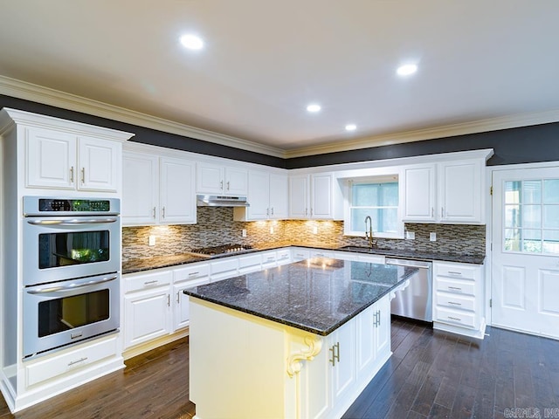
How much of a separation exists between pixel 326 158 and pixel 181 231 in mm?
2923

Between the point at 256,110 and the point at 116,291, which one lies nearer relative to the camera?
the point at 116,291

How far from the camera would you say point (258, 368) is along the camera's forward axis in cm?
179

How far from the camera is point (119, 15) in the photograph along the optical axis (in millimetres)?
1782

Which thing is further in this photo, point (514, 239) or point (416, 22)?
point (514, 239)

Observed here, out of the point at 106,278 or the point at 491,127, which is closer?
the point at 106,278

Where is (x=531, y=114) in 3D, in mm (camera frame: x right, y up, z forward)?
(3063, 1152, 3570)

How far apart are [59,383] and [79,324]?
18.8 inches

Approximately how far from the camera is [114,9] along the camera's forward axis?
173 centimetres

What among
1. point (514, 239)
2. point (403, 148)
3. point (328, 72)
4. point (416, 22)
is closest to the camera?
point (416, 22)

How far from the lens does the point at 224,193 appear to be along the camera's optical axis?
434 centimetres

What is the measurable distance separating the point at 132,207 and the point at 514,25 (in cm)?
364

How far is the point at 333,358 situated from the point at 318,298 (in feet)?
1.43

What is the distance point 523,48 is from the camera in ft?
7.02

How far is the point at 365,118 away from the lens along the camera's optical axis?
377cm

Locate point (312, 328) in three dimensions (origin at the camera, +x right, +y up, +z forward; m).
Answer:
(0.16, -0.60, 1.47)

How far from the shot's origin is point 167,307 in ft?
10.8

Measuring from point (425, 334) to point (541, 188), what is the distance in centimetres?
229

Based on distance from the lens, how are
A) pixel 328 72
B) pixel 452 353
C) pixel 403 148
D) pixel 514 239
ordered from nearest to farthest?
pixel 328 72 → pixel 452 353 → pixel 514 239 → pixel 403 148

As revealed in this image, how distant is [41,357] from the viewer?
2.39 metres

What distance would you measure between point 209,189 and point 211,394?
8.72 ft

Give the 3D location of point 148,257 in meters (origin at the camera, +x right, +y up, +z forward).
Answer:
(-1.65, -0.61, 3.69)

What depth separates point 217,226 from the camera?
15.3 ft
